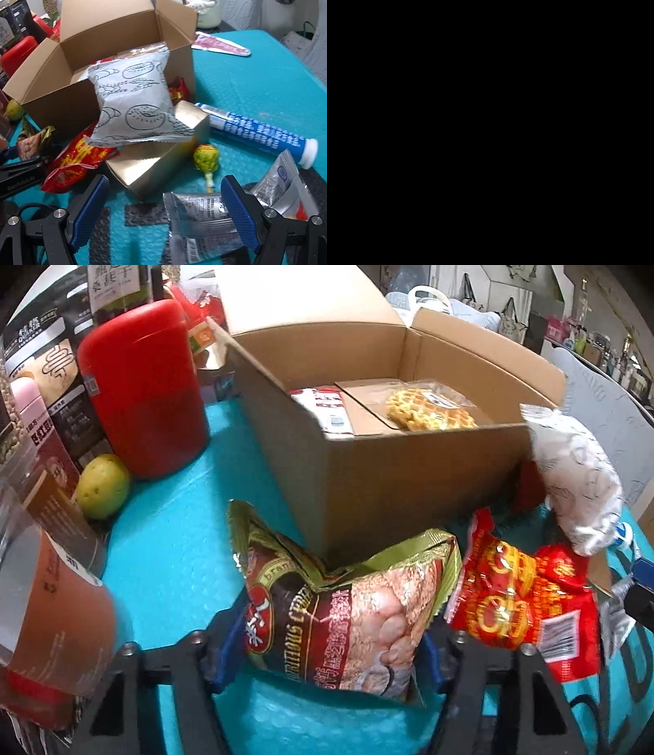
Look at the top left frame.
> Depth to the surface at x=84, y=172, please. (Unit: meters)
It's roughly 0.156 m from the lens.
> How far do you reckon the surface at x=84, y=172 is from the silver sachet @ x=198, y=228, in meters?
Around 0.115 m, point to point.
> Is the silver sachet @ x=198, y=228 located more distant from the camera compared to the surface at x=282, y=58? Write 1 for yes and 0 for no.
0
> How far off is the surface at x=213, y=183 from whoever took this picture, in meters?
0.153 m.
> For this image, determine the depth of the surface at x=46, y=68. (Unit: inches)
That's 10.1 in.
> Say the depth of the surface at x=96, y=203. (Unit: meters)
The camera is 0.088 m from the surface at x=96, y=203.
